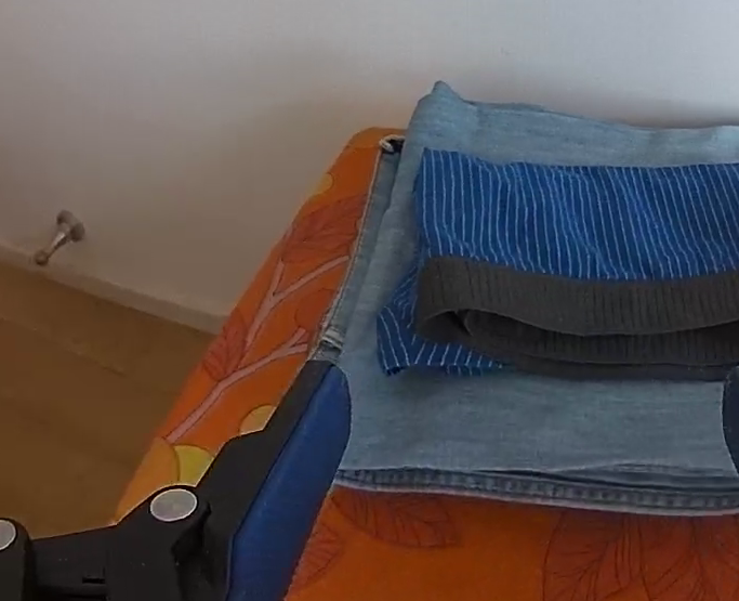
### Which of the surface at [9, 104] and the surface at [650, 323] is at the greater distance from the camera?
The surface at [9, 104].

### Between the surface at [41, 465] and the surface at [650, 323], what's the distance?
77.6 centimeters.

### Measured from the camera, is the surface at [680, 438] farther than the surface at [41, 465]?
No.

### How far away does the surface at [249, 219] sit from the point where this was shot?
66.5 centimeters.

### Using depth, how far is the surface at [579, 585] from the surface at [680, 438]?
7.6 centimeters.

